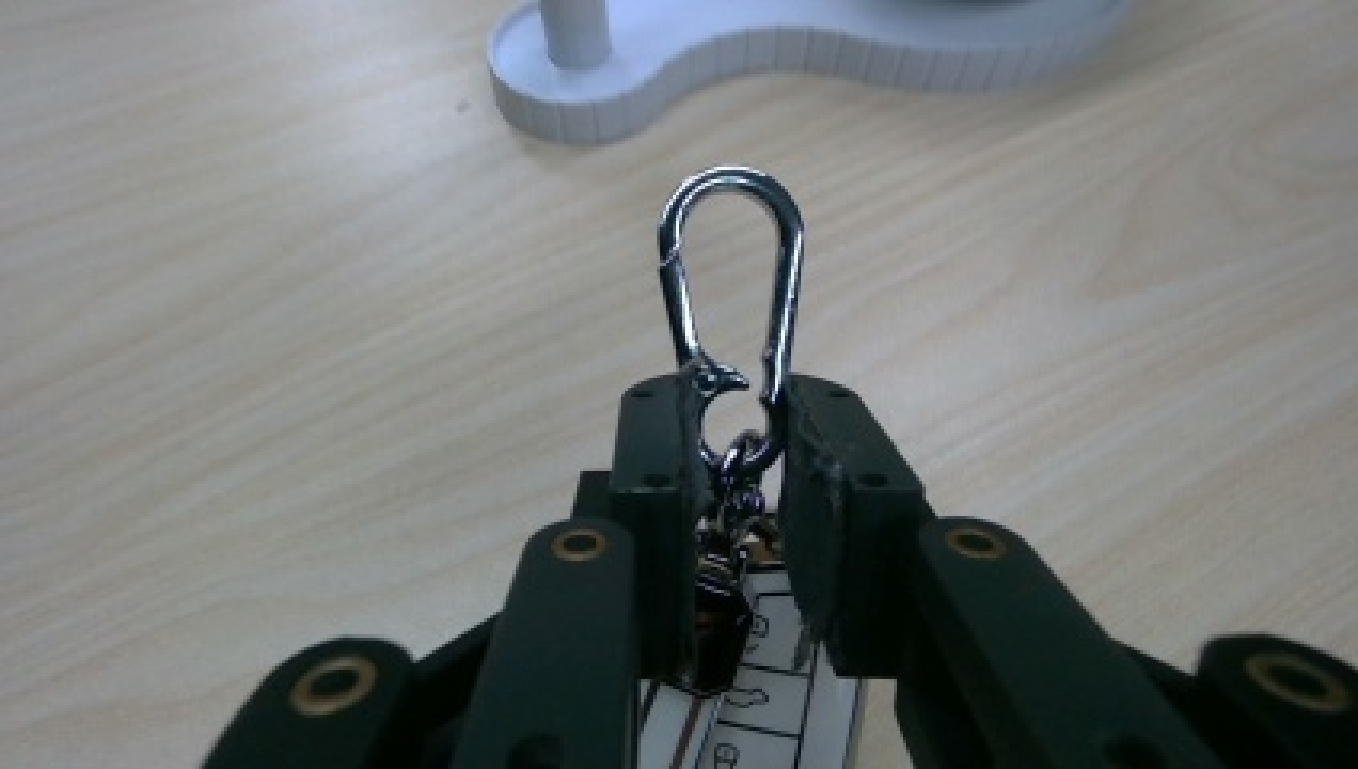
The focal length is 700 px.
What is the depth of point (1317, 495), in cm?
16.2
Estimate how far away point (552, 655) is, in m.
0.05
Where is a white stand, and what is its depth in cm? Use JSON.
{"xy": [674, 88], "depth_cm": 22.4}
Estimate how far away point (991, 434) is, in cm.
17.2
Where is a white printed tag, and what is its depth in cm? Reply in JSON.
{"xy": [770, 706], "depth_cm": 9.9}
